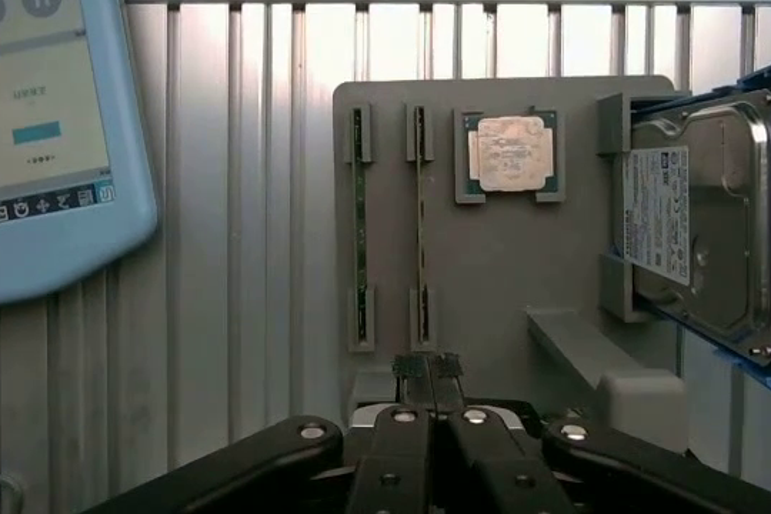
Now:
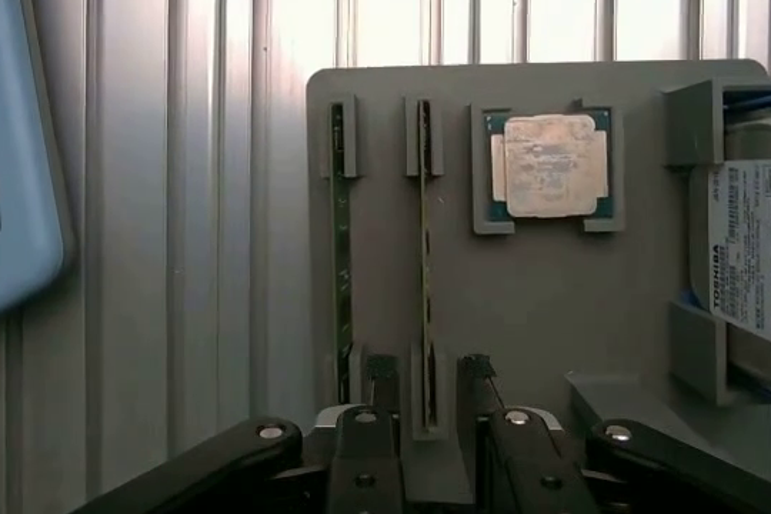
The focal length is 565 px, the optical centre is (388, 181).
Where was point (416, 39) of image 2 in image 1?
[413, 57]
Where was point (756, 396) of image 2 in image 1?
[653, 314]
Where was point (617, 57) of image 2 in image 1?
[563, 72]
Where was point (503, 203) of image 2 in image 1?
[477, 181]
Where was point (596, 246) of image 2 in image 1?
[545, 212]
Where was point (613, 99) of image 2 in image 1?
[558, 104]
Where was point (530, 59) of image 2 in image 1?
[498, 74]
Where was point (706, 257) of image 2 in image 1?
[622, 219]
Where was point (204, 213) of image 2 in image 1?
[256, 189]
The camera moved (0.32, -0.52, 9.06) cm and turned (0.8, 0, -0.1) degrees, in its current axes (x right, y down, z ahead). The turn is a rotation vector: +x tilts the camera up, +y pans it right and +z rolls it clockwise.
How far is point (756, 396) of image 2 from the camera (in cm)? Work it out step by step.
In image 1: (653, 314)
Lens distortion: small
With the camera's turn undone = (653, 314) rotated by (-0.8, 0, 0.1) degrees = (654, 323)
Shift in x = 654 − 756 = -102 px
Pixels from centre = 654 − 388 = 266 px
Depth = (focal length × move right − pixels from centre × move ahead) ÷ shift = (565 × 0.32 − 266 × 9.06) ÷ (-102) = (180.8 − 2409.96) ÷ (-102) = -2229.16 ÷ (-102) = 21.9 cm
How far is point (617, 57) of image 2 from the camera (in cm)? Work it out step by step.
In image 1: (563, 72)
Lens distortion: small
With the camera's turn undone = (563, 72) rotated by (-0.8, 0, 0.1) degrees = (563, 80)
Shift in x = 563 − 617 = -54 px
Pixels from centre = 563 − 388 = 175 px
Depth = (focal length × move right − pixels from centre × move ahead) ÷ shift = (565 × 0.32 − 175 × 9.06) ÷ (-54) = (180.8 − 1585.5) ÷ (-54) = -1404.7 ÷ (-54) = 26.0 cm
